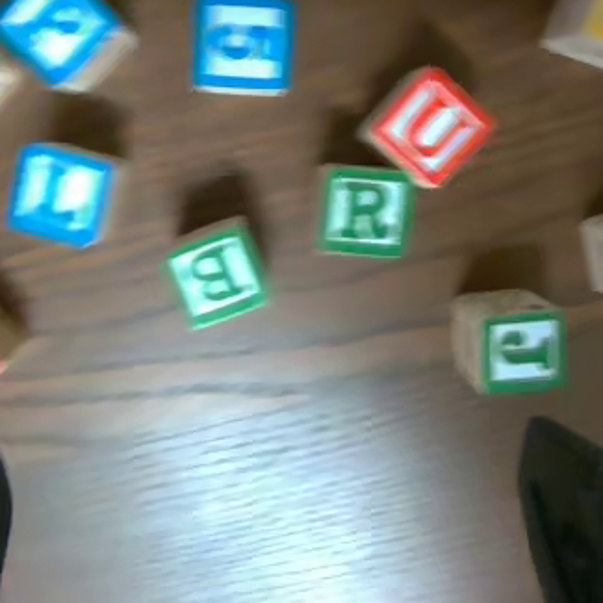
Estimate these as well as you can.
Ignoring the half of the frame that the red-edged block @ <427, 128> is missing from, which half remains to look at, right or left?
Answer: right
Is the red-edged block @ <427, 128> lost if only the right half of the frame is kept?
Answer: no
